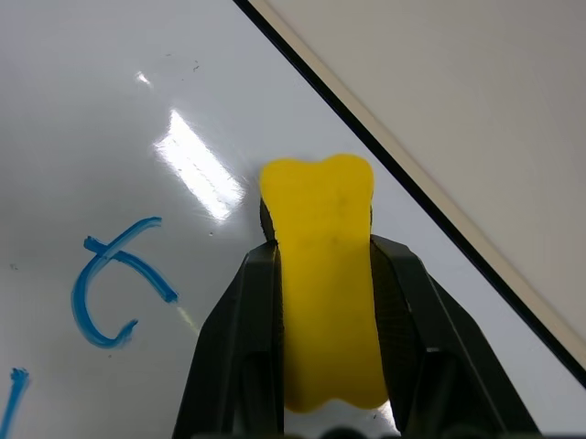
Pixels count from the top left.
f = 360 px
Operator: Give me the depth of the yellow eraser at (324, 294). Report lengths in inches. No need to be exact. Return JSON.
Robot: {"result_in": 4}
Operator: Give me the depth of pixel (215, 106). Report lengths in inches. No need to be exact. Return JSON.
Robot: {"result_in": 5}
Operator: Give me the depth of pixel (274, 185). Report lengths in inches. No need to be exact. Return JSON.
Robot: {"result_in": 4}
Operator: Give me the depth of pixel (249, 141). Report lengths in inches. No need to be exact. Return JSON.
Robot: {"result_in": 5}
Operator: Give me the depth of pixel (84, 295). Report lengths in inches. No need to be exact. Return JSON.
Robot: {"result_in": 4}
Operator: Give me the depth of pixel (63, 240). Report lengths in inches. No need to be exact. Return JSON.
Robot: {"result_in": 4}
